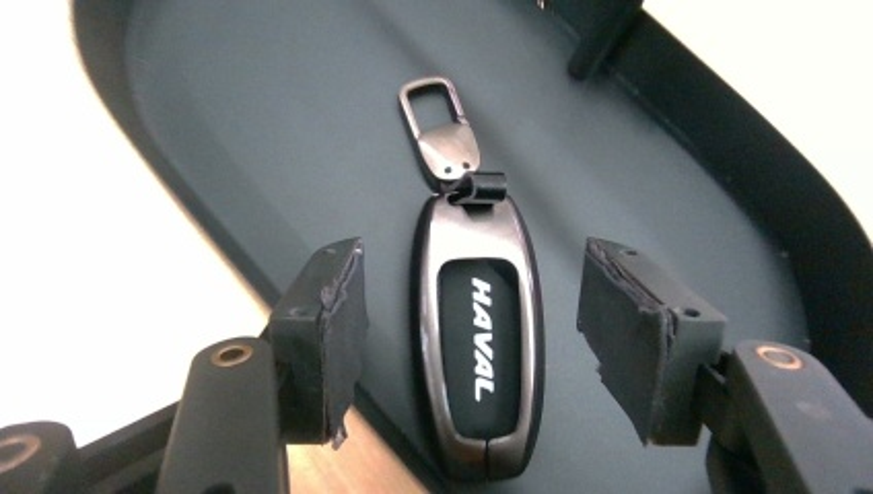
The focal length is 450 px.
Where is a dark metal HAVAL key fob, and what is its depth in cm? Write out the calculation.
Pixel: (476, 283)
Opposite edges: (414, 283), (535, 271)
Size in pixels = √((535 - 414)² + (283 - 271)²) = 122 px
Physical size ≈ 3.9 cm
Depth = focal length · physical size / size in pixels = 450 · 3.9 / 122 = 14.4 cm
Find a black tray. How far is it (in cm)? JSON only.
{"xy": [246, 87], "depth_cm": 16.8}
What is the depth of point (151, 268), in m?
0.15
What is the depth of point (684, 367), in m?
0.07
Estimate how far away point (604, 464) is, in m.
0.14
